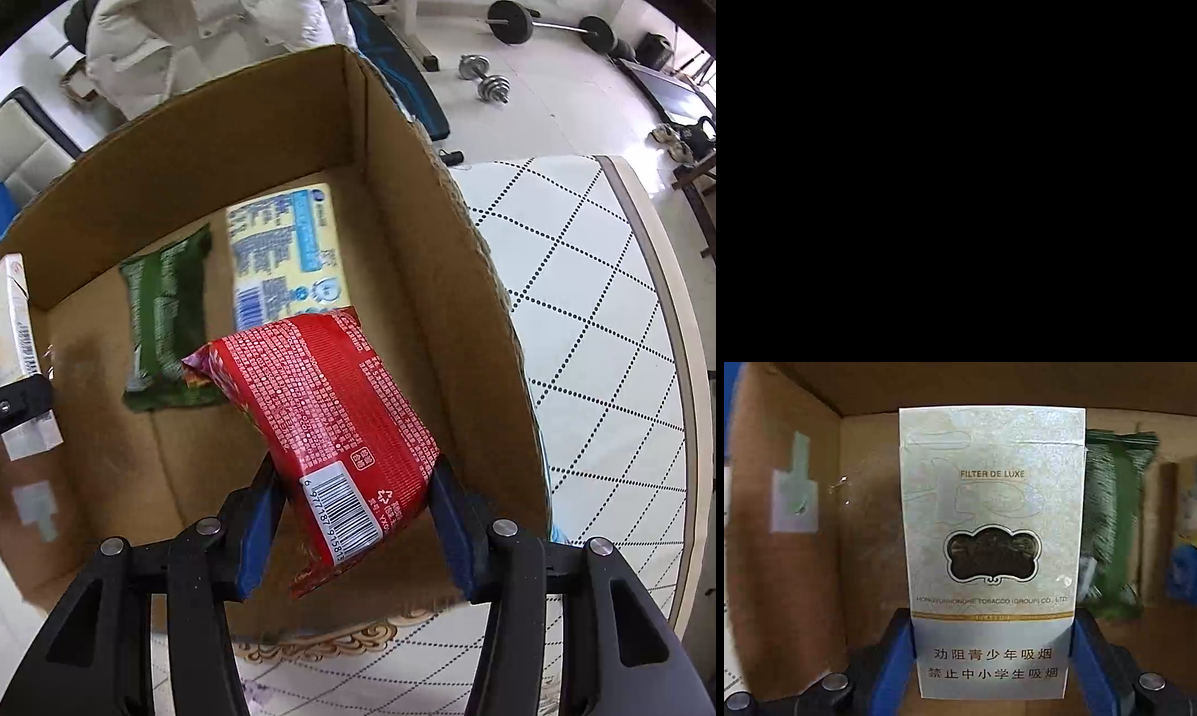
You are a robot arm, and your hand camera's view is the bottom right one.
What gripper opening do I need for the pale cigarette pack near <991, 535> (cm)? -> Around 5.1 centimeters
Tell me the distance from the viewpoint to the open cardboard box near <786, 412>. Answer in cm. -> Around 13.8 centimeters
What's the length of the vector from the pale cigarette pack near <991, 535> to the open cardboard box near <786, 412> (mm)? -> Around 120 millimeters
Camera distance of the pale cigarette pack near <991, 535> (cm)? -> Around 9.9 centimeters
